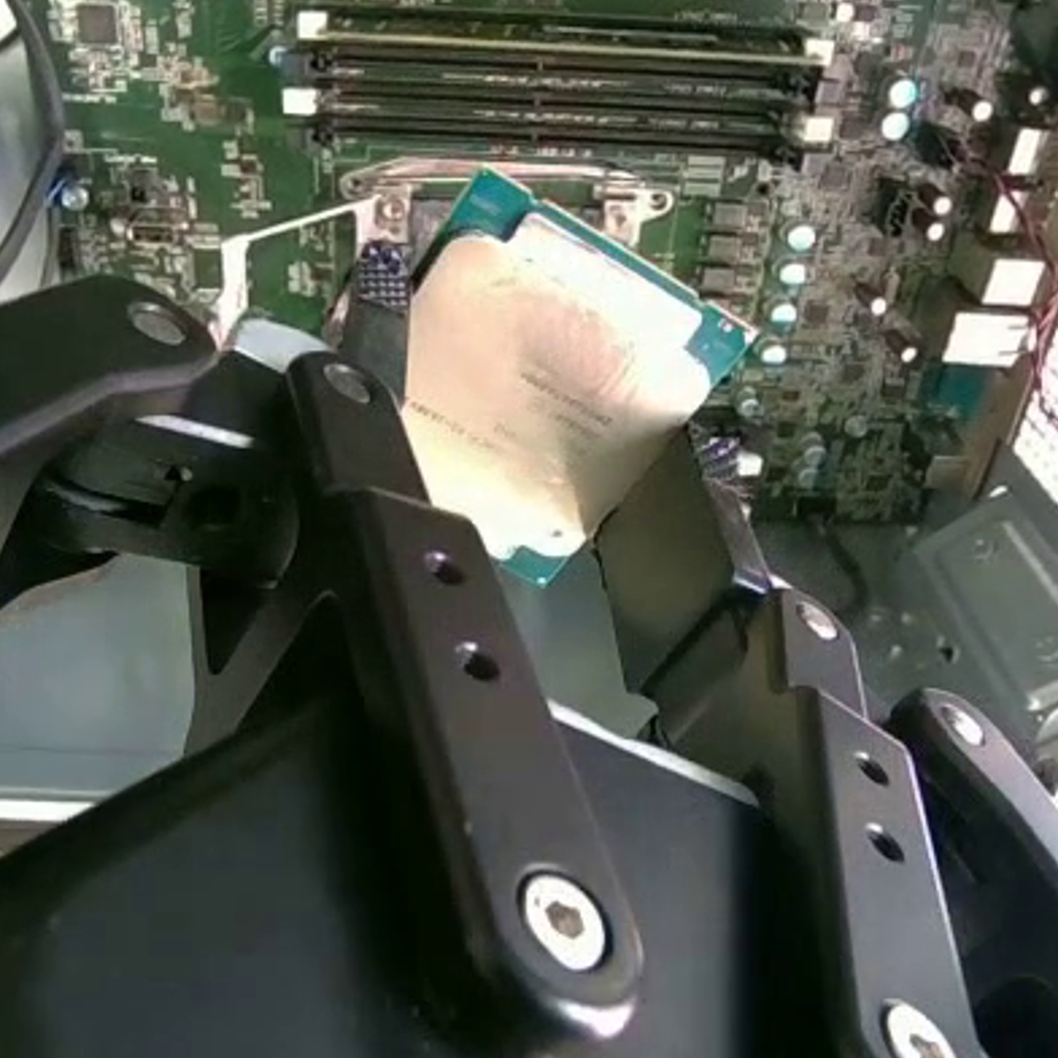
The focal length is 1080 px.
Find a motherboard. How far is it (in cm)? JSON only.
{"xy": [309, 28], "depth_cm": 28.6}
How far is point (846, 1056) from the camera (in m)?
0.06
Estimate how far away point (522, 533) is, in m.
0.16
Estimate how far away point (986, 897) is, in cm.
9.9
